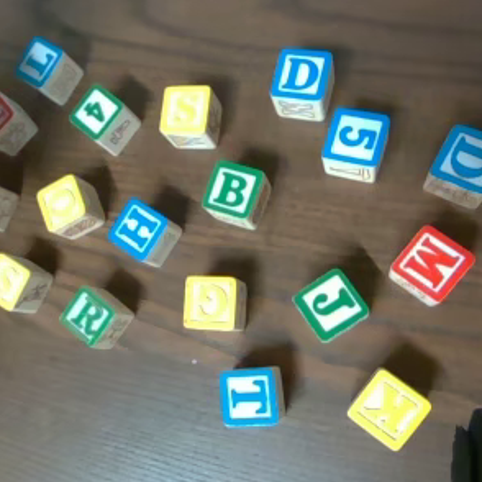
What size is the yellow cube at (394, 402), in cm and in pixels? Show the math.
Physical span: about 3.0 cm
Edge pixels: (371, 433), (407, 385)
Span in pixels = sqrt((407 - 371)^2 + (433 - 385)^2) = 60 px
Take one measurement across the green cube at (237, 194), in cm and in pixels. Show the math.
Physical span: about 3.2 cm
Edge pixels: (228, 221), (246, 168)
Span in pixels = sqrt((246 - 228)^2 + (221 - 168)^2) = 56 px
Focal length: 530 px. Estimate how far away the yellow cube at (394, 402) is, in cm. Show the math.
Distance = focal length * physical span / span in pixels = 530 * 3.0 / 60 = 26.5 cm
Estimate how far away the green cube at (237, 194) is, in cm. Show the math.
Distance = focal length * physical span / span in pixels = 530 * 3.2 / 56 = 30.3 cm
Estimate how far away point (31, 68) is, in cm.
36.8
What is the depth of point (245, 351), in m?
0.33
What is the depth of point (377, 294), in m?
0.30
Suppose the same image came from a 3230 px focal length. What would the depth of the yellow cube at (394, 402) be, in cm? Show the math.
Distance = focal length * physical span / span in pixels = 3230 * 3.0 / 60 = 161.5 cm
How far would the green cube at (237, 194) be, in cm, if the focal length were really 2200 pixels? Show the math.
Distance = focal length * physical span / span in pixels = 2200 * 3.2 / 56 = 125.7 cm
